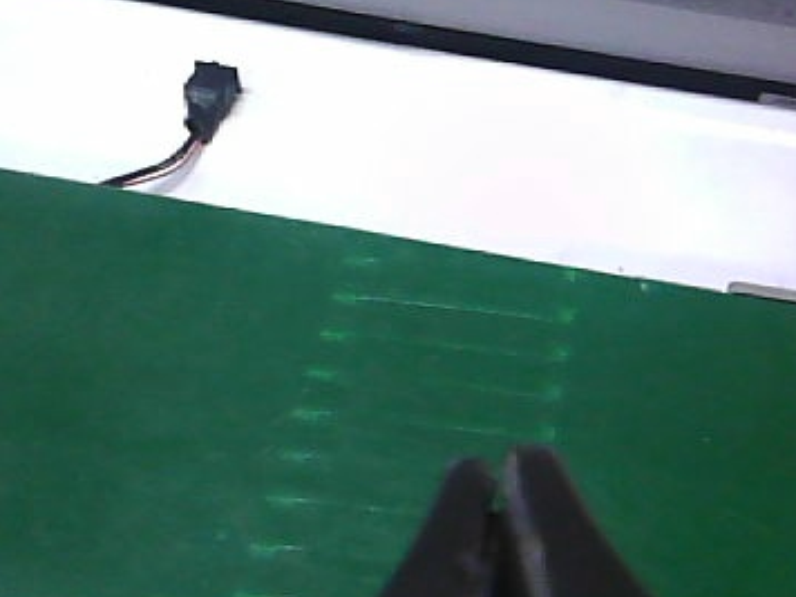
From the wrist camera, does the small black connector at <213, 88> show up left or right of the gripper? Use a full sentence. In this image, the small black connector at <213, 88> sits on the gripper's left.
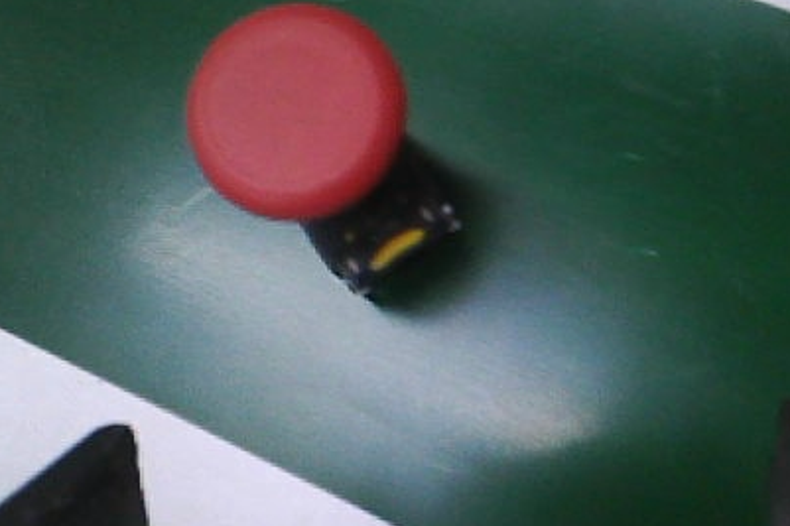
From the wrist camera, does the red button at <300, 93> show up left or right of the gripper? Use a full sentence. In this image, the red button at <300, 93> sits on the gripper's left.
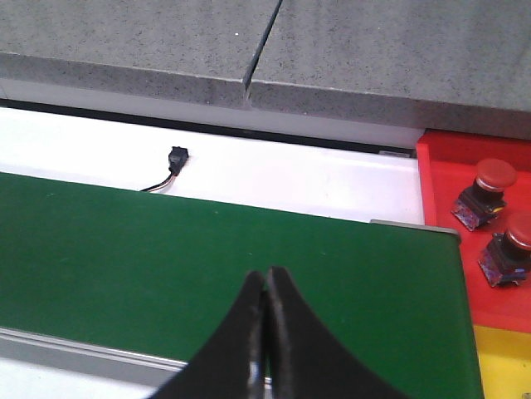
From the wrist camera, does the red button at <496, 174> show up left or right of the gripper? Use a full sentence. In this image, the red button at <496, 174> sits on the gripper's right.
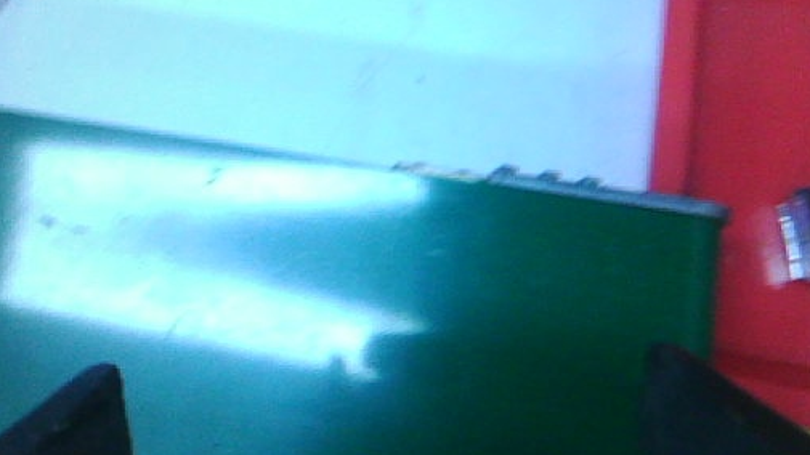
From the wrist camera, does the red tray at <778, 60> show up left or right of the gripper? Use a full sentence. In this image, the red tray at <778, 60> sits on the gripper's right.
